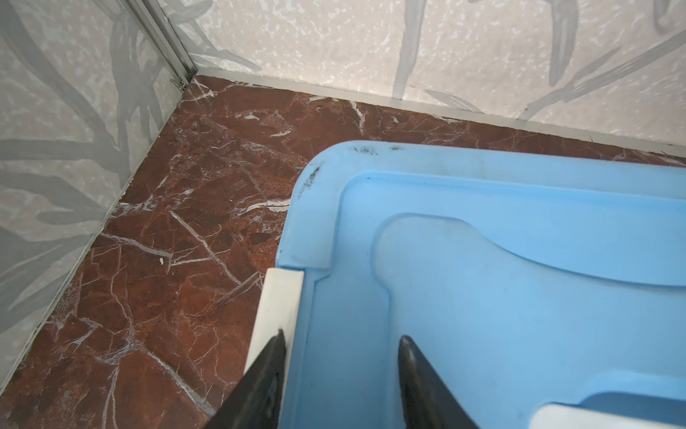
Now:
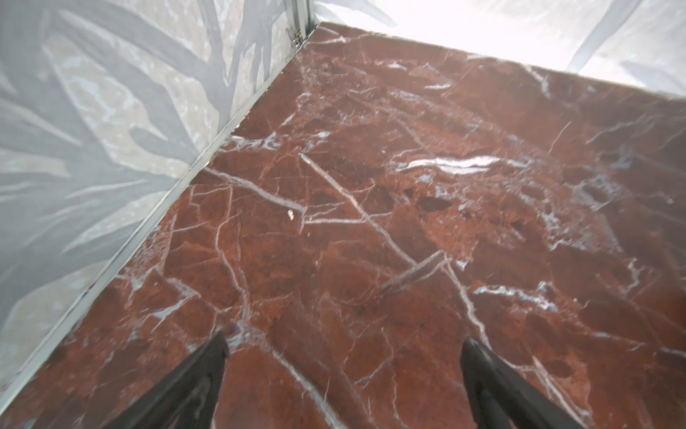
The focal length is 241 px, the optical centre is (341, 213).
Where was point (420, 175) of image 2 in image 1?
[254, 216]
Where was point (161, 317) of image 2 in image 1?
[78, 343]
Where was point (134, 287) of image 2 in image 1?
[59, 328]
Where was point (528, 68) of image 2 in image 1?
[354, 105]
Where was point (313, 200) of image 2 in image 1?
[177, 247]
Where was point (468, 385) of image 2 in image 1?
on the gripper
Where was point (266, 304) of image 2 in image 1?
[143, 324]
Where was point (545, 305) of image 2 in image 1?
hidden
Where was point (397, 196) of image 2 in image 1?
[235, 236]
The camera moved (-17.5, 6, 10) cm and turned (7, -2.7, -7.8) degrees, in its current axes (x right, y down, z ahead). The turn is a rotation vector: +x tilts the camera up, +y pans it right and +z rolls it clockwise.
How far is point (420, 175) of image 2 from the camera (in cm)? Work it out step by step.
In image 1: (254, 216)
Lens distortion: small
Without the rotation = (254, 216) rotated by (-7, 2.7, 7.8) degrees = (265, 234)
Shift in x = 265 − 420 = -155 px
Pixels from centre = 265 − 341 = -76 px
Depth = (focal length × move right − pixels from centre × move ahead) / shift = (241 × (-17.5) − (-76) × 10) / (-155) = (-4217.5 − (-760)) / (-155) = -3457.5 / (-155) = 22.3 cm
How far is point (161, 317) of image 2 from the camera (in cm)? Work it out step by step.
In image 1: (78, 343)
Lens distortion: small, but non-square pixels can throw off triangulation
Depth by eye ≈ 16.3 cm
